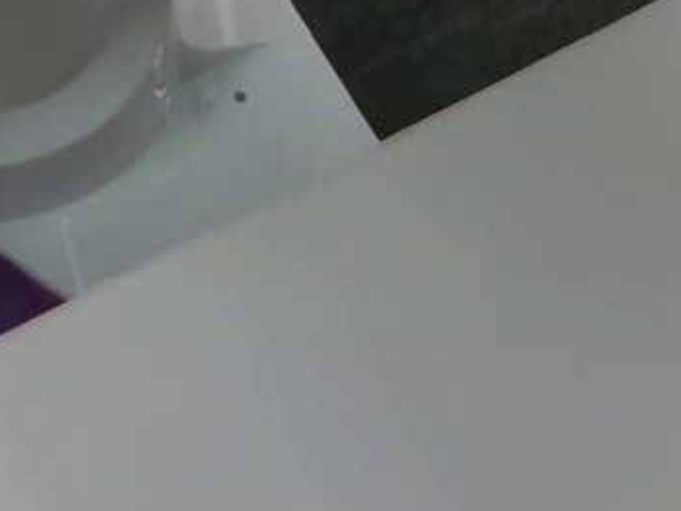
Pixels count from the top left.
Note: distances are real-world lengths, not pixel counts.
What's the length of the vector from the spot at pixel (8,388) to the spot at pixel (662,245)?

14 centimeters.

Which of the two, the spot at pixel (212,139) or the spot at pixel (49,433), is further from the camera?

The spot at pixel (212,139).

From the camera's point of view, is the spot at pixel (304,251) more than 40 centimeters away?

No.

